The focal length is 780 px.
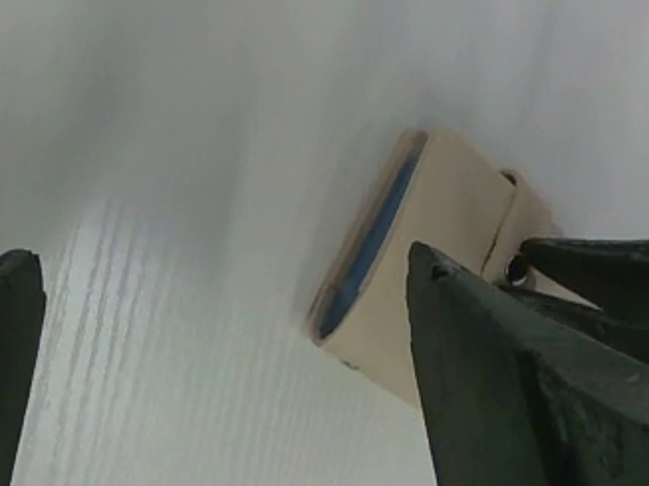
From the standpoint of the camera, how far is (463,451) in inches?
4.70

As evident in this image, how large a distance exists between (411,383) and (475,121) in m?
0.09

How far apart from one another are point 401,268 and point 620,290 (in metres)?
0.06

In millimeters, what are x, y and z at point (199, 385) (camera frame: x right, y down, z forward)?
(-35, 39, 217)

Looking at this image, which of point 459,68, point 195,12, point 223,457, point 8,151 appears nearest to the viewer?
point 8,151

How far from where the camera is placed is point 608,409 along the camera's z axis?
0.259 feet

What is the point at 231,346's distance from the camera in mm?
222

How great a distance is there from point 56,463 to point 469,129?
6.47 inches

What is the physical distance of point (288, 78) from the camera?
218 mm

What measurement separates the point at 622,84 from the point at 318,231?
15.1 cm

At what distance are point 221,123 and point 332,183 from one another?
42 mm

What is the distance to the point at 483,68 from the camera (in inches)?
10.39

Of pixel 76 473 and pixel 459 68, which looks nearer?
pixel 76 473

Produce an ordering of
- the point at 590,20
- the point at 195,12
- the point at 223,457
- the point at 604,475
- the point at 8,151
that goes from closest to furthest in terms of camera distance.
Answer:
the point at 604,475 → the point at 8,151 → the point at 195,12 → the point at 223,457 → the point at 590,20

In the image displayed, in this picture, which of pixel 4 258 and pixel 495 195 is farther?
pixel 495 195

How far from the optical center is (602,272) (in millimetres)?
238

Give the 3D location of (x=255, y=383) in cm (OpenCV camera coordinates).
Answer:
(-2.1, 4.1, 22.9)

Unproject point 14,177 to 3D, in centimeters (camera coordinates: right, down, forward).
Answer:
(-7.3, -1.5, 17.6)

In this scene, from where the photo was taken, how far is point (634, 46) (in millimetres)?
312

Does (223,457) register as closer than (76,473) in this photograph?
No

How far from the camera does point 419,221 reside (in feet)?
0.81

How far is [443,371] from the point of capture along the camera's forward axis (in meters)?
0.13

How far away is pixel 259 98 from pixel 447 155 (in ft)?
0.23
